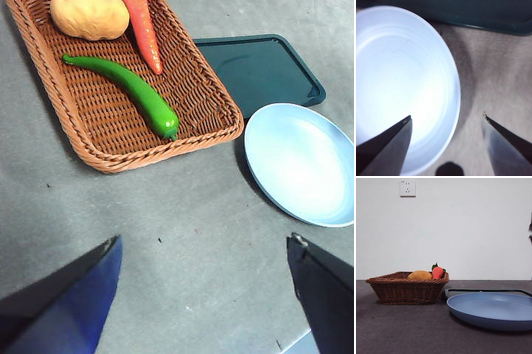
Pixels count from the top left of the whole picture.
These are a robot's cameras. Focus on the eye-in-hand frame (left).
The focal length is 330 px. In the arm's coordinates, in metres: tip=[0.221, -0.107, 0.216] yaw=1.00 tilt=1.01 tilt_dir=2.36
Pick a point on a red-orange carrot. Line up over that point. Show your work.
Red-orange carrot: at (143, 33)
Going straight down, the gripper lands at: (131, 338)
Offset right in the picture: about -0.038 m, ignoring height (the point only appears right of the landing spot because of the viewpoint)
Offset up in the picture: about 0.345 m
Picture right, in the arm's axes = (cos(yaw), sin(yaw)) = (cos(1.00), sin(1.00)) = (0.540, 0.841)
Picture up, in the arm's axes = (-sin(yaw), cos(yaw)) = (-0.841, 0.540)
Move = offset right * picture right + offset up * picture up = -0.038 * (0.540, 0.841) + 0.345 * (-0.841, 0.540) = (-0.311, 0.154) m
New position = tip + move = (0.221, -0.107) + (-0.311, 0.154) = (-0.090, 0.047) m
Distance to move = sqrt((-0.311)^2 + 0.154^2) = 0.347 m
Lined up before the move (within 0.02 m)? 0.347 >= 0.02, so no
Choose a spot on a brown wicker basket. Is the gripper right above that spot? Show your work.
Brown wicker basket: at (105, 158)
Going straight down, the gripper lands at: (131, 338)
Offset right in the picture: about -0.050 m
Offset up in the picture: about 0.133 m
Picture right, in the arm's axes = (cos(yaw), sin(yaw)) = (cos(1.00), sin(1.00)) = (0.540, 0.841)
Picture up, in the arm's axes = (-sin(yaw), cos(yaw)) = (-0.841, 0.540)
Move = offset right * picture right + offset up * picture up = -0.050 * (0.540, 0.841) + 0.133 * (-0.841, 0.540) = (-0.139, 0.030) m
New position = tip + move = (0.221, -0.107) + (-0.139, 0.030) = (0.082, -0.077) m
Distance to move = sqrt((-0.139)^2 + 0.030^2) = 0.142 m
Lined up (within 0.02 m)? 0.142 >= 0.02, so no
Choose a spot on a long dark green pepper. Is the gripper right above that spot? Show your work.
Long dark green pepper: at (131, 88)
Going straight down, the gripper lands at: (131, 338)
Offset right in the picture: about -0.040 m
Offset up in the picture: about 0.255 m
Picture right, in the arm's axes = (cos(yaw), sin(yaw)) = (cos(1.00), sin(1.00)) = (0.540, 0.841)
Picture up, in the arm's axes = (-sin(yaw), cos(yaw)) = (-0.841, 0.540)
Move = offset right * picture right + offset up * picture up = -0.040 * (0.540, 0.841) + 0.255 * (-0.841, 0.540) = (-0.236, 0.104) m
New position = tip + move = (0.221, -0.107) + (-0.236, 0.104) = (-0.015, -0.003) m
Distance to move = sqrt((-0.236)^2 + 0.104^2) = 0.258 m
Lined up (within 0.02 m)? 0.258 >= 0.02, so no
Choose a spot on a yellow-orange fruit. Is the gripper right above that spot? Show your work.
Yellow-orange fruit: at (88, 17)
Going straight down, the gripper lands at: (131, 338)
Offset right in the picture: about -0.101 m
Offset up in the picture: about 0.324 m
Picture right, in the arm's axes = (cos(yaw), sin(yaw)) = (cos(1.00), sin(1.00)) = (0.540, 0.841)
Picture up, in the arm's axes = (-sin(yaw), cos(yaw)) = (-0.841, 0.540)
Move = offset right * picture right + offset up * picture up = -0.101 * (0.540, 0.841) + 0.324 * (-0.841, 0.540) = (-0.327, 0.090) m
New position = tip + move = (0.221, -0.107) + (-0.327, 0.090) = (-0.106, -0.017) m
Distance to move = sqrt((-0.327)^2 + 0.090^2) = 0.339 m
Lined up (within 0.02 m)? 0.339 >= 0.02, so no
